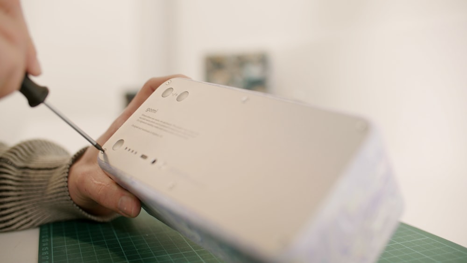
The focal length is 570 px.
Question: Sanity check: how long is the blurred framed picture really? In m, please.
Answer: Approx. 0.28 m.

